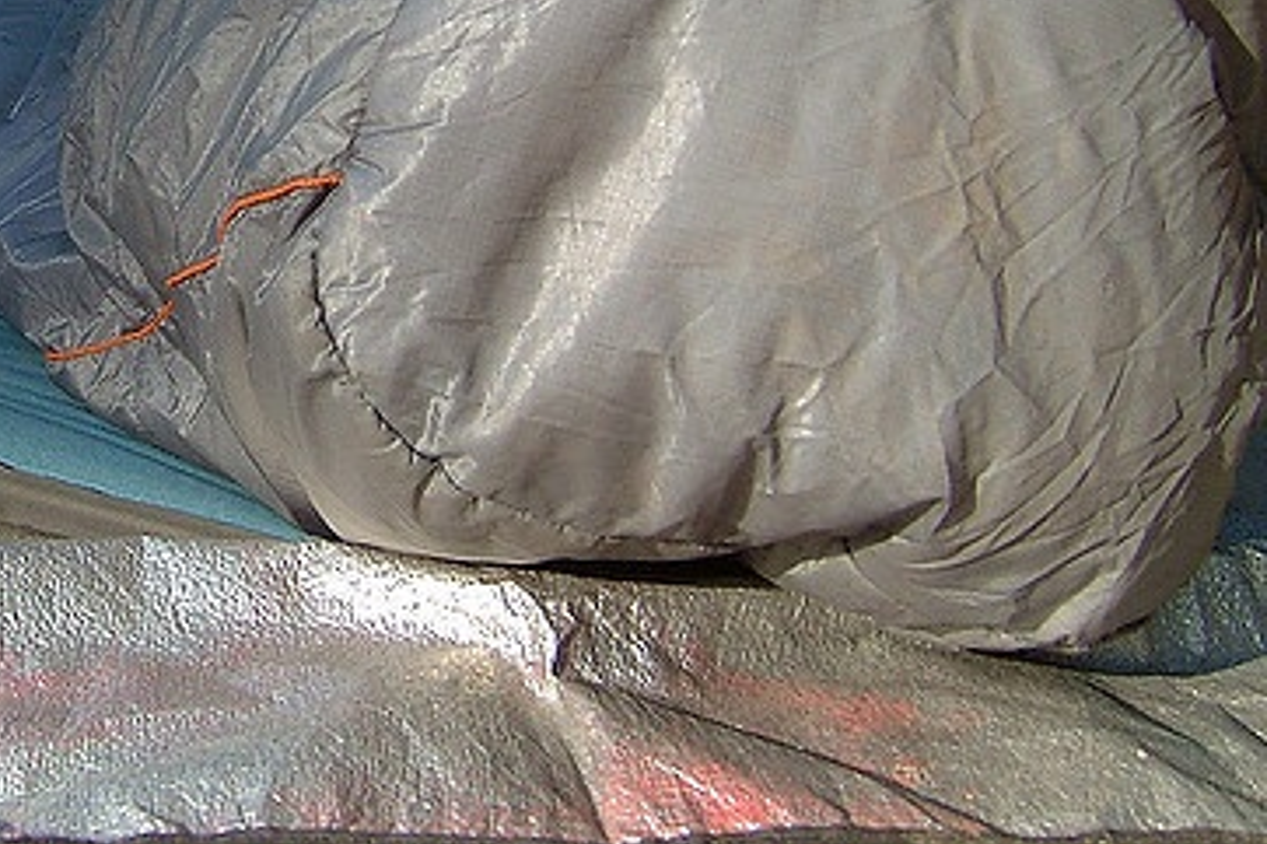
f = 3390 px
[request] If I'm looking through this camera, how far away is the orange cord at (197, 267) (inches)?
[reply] Depth: 53.2 in.
